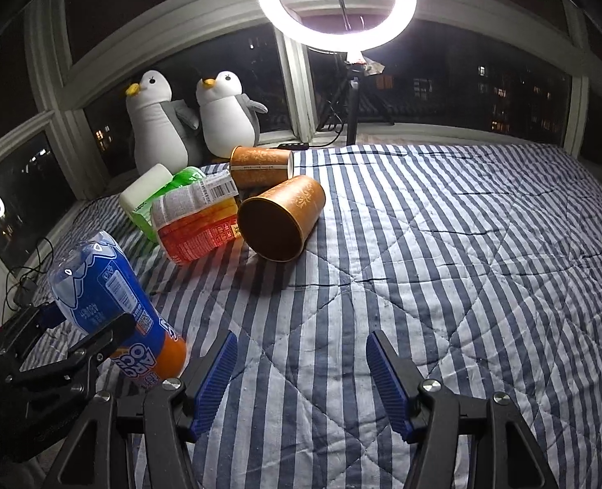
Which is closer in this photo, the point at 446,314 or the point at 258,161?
the point at 446,314

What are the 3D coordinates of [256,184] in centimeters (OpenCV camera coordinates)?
(-6.5, -9.0, 37.0)

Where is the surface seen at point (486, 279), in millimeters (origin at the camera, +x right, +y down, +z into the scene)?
(183, 29, 201)

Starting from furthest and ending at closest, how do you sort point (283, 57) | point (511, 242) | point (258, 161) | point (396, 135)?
1. point (396, 135)
2. point (283, 57)
3. point (258, 161)
4. point (511, 242)

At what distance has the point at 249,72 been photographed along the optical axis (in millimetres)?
504

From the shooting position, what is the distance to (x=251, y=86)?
0.530m

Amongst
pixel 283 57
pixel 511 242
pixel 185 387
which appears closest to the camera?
pixel 185 387

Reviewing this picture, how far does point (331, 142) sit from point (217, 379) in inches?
20.41

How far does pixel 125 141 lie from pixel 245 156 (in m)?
0.578

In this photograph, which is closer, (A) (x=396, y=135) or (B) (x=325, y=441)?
(B) (x=325, y=441)

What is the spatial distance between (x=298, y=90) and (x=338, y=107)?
0.318 ft

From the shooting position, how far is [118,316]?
0.126 m

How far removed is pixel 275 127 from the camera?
1.987 feet

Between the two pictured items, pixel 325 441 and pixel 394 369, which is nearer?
pixel 394 369

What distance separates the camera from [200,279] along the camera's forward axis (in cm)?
26.1

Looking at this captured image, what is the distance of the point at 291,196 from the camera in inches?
9.47

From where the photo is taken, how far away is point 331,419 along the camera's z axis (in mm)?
140

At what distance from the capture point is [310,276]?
242mm

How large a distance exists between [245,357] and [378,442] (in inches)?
4.72

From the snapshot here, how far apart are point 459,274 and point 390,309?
8.5cm

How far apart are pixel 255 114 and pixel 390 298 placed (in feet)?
1.635

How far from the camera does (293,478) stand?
110 mm

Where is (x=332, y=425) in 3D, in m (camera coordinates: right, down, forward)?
(0.021, 0.118, 0.136)
